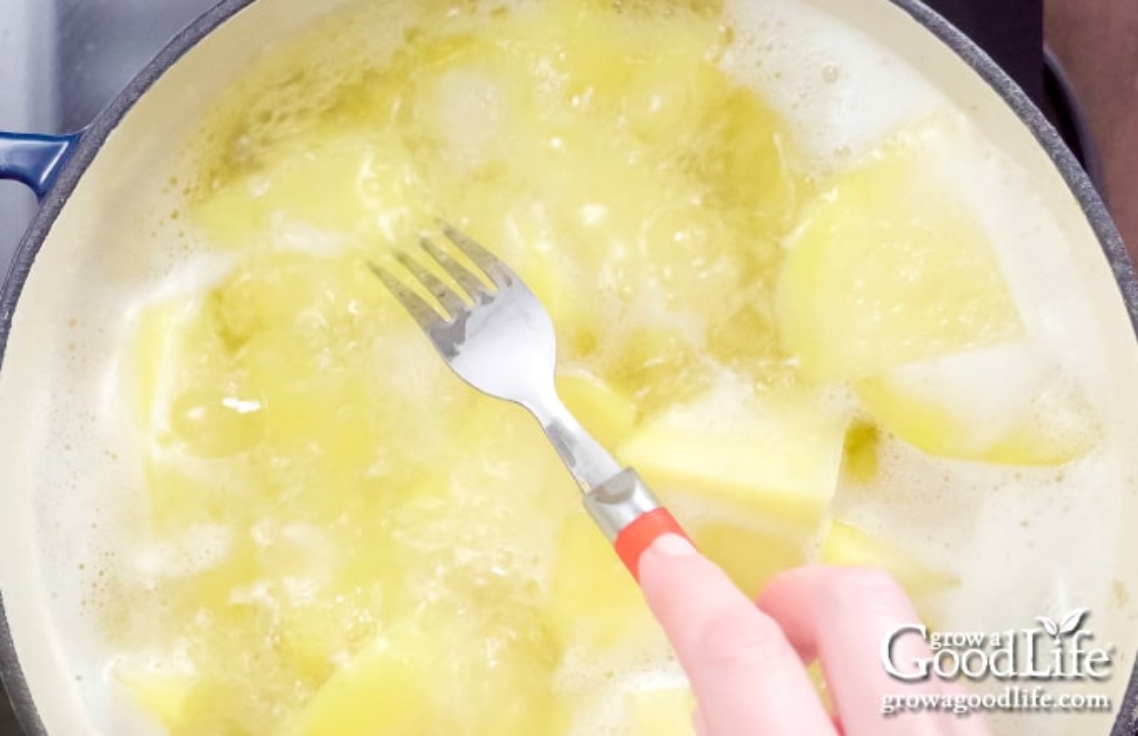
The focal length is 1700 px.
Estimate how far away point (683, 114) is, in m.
0.194
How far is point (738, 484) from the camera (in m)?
0.183
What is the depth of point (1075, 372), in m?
0.187
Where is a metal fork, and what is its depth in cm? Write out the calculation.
Location: (526, 378)
Edges: (419, 241), (650, 542)
Size in the image = sqrt((650 - 419)**2 + (542 - 241)**2) = 379 px
Actual size ~ 4.1 cm
Depth = focal length * actual size / size in the image = 1700 * 4.1 / 379 = 18.4 cm
